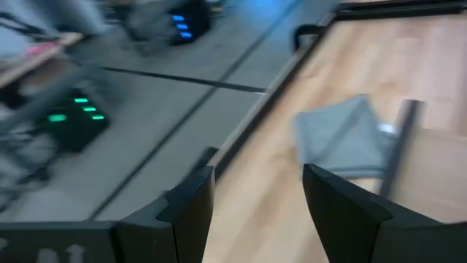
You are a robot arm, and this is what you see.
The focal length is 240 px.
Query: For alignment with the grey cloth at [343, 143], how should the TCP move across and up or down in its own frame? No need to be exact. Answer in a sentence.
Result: Shift 18 centimetres to the right and 10 centimetres down.
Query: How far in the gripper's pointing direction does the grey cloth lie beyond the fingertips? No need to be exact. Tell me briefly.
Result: Around 29 centimetres to go.
